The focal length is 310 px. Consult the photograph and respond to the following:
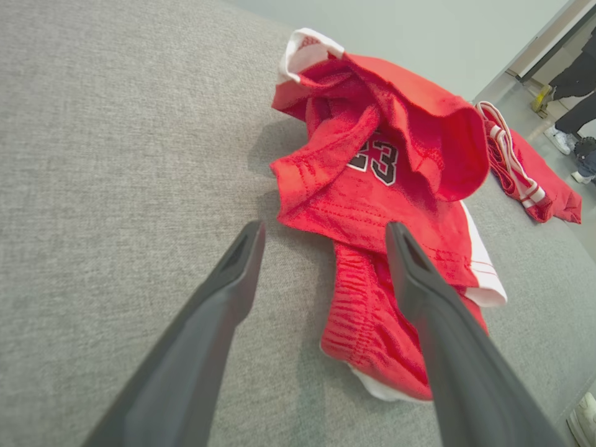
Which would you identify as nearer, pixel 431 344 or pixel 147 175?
pixel 431 344

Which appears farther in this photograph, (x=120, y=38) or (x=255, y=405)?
(x=120, y=38)

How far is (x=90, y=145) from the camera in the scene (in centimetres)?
13.9

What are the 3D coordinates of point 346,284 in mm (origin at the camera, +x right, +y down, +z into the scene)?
(21, 26, 132)

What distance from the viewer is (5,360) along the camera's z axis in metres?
0.094

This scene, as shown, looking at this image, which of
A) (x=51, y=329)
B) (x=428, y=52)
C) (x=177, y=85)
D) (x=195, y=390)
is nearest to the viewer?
(x=195, y=390)

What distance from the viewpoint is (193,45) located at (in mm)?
219

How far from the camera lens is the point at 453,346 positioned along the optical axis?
6.4cm

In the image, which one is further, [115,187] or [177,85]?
[177,85]

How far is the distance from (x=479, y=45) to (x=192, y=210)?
1036 mm

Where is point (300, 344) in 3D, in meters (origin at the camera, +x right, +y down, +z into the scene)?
(0.001, 0.055, 0.138)

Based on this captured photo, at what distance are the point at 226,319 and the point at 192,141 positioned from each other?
4.71 inches

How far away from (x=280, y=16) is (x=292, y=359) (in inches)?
27.39

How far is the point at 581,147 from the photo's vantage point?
259.3 cm

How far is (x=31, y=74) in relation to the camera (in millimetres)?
146

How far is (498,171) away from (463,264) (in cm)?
27.6

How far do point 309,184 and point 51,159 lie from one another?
0.362ft

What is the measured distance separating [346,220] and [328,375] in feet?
0.234

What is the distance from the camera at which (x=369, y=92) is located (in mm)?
140

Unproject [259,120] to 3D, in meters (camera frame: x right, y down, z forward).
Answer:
(-0.025, -0.069, 0.201)

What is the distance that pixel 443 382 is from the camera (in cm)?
6.4

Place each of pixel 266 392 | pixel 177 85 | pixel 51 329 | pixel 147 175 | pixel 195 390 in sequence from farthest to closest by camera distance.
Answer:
1. pixel 177 85
2. pixel 147 175
3. pixel 266 392
4. pixel 51 329
5. pixel 195 390

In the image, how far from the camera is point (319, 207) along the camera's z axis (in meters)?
0.145
